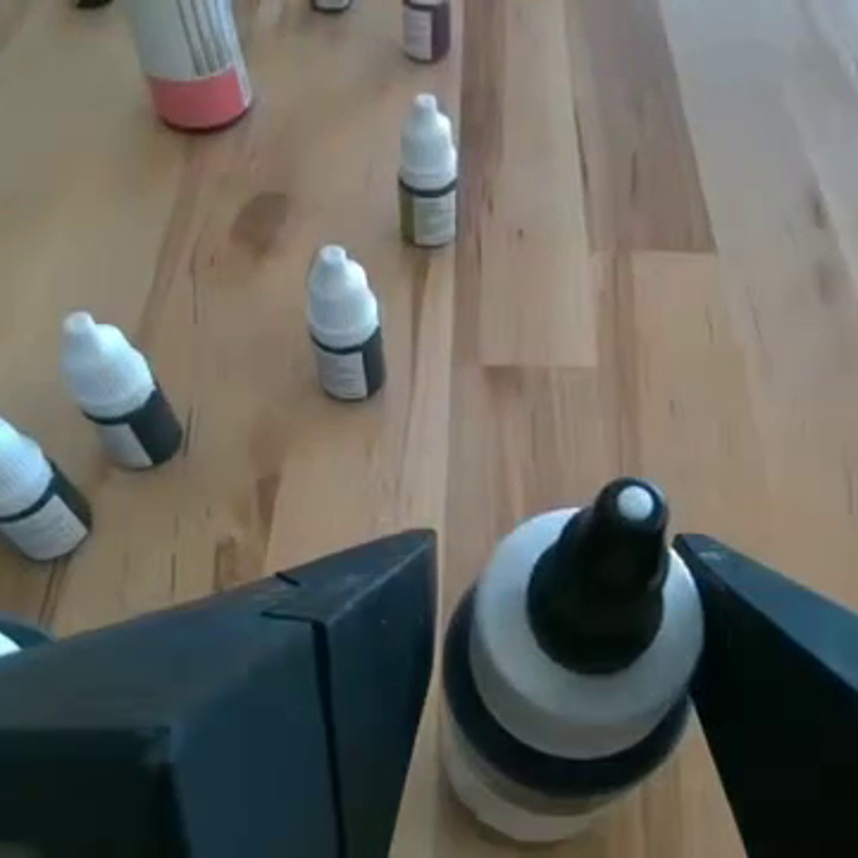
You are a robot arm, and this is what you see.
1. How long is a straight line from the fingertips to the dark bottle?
1.1 in.
